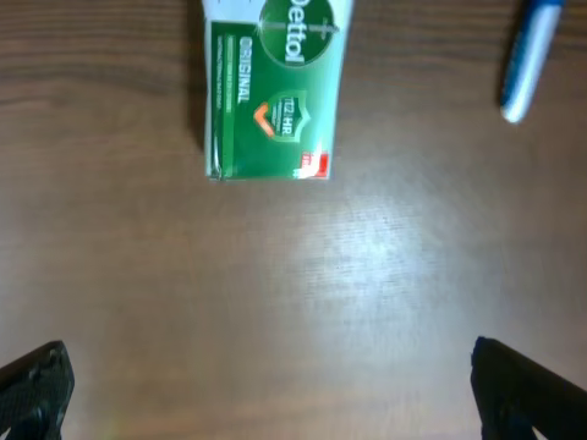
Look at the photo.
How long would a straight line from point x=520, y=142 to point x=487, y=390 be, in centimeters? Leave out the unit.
16.3
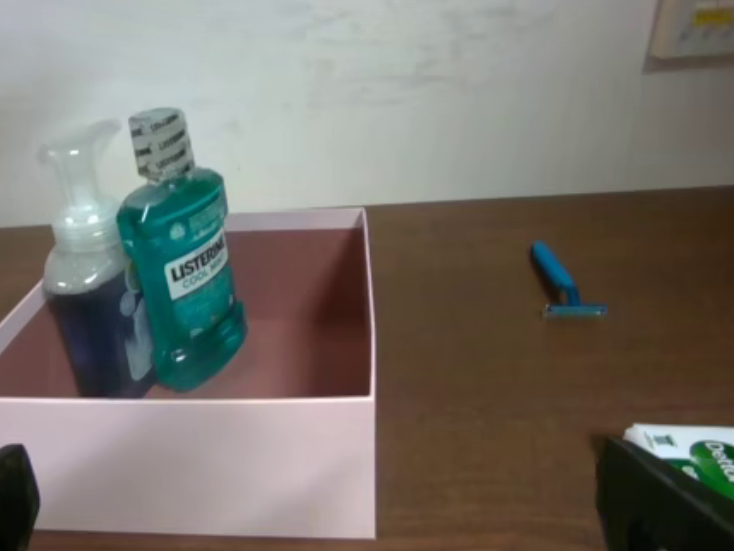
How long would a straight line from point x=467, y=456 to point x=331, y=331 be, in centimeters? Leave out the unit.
14.3
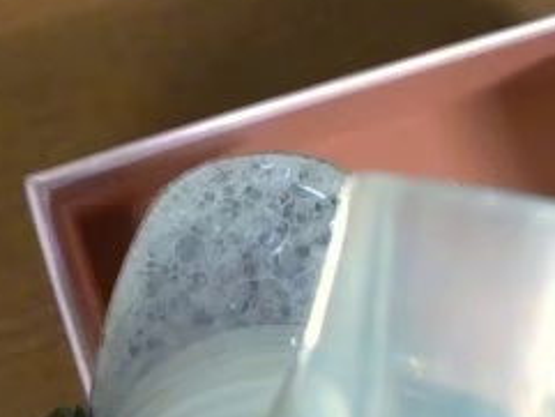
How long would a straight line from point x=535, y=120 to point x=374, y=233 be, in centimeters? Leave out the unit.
20.5
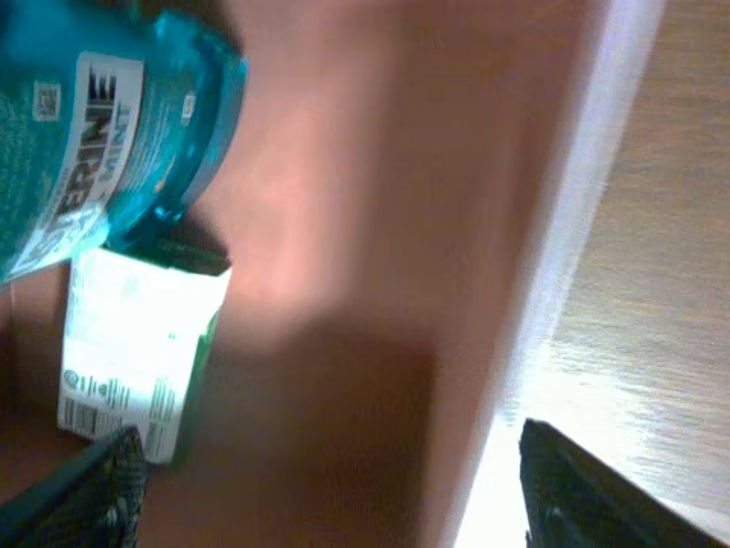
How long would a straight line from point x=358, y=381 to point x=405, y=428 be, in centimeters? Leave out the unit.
2.9
